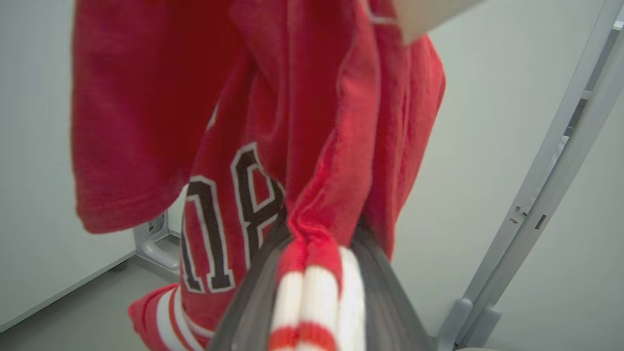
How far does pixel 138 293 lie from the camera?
69.7cm

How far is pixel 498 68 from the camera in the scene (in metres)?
0.46

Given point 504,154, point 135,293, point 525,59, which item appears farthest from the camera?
point 135,293

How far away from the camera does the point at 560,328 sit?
0.54 meters

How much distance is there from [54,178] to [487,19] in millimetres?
939

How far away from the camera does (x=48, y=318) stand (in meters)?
0.57

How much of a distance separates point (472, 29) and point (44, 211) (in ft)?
3.14

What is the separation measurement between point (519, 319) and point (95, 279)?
119.1 centimetres

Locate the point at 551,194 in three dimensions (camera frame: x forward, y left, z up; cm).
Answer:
(49.0, -51.3, -4.1)

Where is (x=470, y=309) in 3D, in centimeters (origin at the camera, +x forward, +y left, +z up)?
(58.6, -40.0, -33.9)

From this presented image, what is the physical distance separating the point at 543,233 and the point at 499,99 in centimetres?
31.6

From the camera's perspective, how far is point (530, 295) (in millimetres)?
548

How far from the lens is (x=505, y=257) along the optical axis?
55.0 centimetres

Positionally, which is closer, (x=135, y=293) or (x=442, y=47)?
(x=442, y=47)

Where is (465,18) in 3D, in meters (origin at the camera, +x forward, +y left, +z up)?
(0.448, -0.299, 0.303)

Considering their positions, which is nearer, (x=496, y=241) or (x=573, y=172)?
(x=573, y=172)

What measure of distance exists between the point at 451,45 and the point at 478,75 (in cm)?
8.2

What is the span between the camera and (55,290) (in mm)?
541

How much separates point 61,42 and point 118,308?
26.22 inches

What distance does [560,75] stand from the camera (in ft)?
1.41

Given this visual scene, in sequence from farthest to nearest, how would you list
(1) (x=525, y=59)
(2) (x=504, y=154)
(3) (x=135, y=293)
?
(3) (x=135, y=293) > (2) (x=504, y=154) > (1) (x=525, y=59)

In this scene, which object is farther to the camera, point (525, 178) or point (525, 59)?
point (525, 178)

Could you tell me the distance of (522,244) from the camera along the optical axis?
530mm
